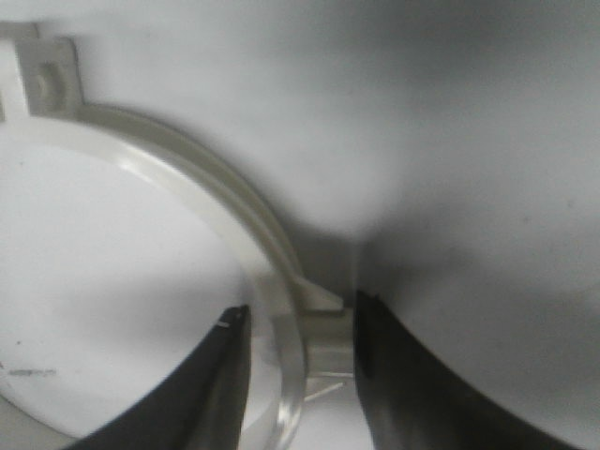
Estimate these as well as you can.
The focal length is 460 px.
1. depth of the spot at pixel <391, 144>
0.109 metres
2. What's the as-the-crow-flies distance from the spot at pixel <264, 369> to the spot at pixel <419, 290>?
0.049 metres
3. Roughly how much farther back than the spot at pixel <406, 407> is the spot at pixel <264, 369>?
0.057 metres
4. Give an estimate of the distance between the spot at pixel <204, 49> and the spot at pixel <406, 407>.
0.086 metres
5. Which one's further back, the spot at pixel <419, 290> or the spot at pixel <527, 46>?
the spot at pixel <419, 290>
6. Report the depth value at the spot at pixel <495, 304>.
0.118 metres
7. What depth would a depth sensor at the camera report for the spot at pixel <204, 49>?
0.108 metres
8. how far is the spot at pixel <527, 46> from the spot at pixel <495, 304> in real life
0.062 metres
